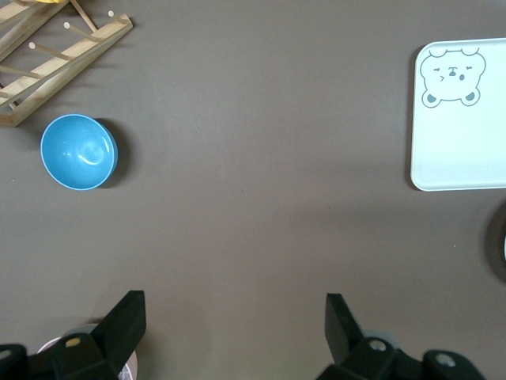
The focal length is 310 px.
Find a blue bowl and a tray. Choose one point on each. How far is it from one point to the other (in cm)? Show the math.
Blue bowl: at (77, 146), depth ≈ 57.3 cm
Tray: at (459, 102), depth ≈ 55.9 cm
Gap across the image ≈ 71.5 cm
Depth gap = 57.3 − 55.9 = 1.4 cm
Distance = √(gap across the image² + depth gap²) = √(71.5² + 1.4²) = 71.5 cm
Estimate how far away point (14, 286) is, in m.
0.645
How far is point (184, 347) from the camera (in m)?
0.660
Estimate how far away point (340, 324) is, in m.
0.122
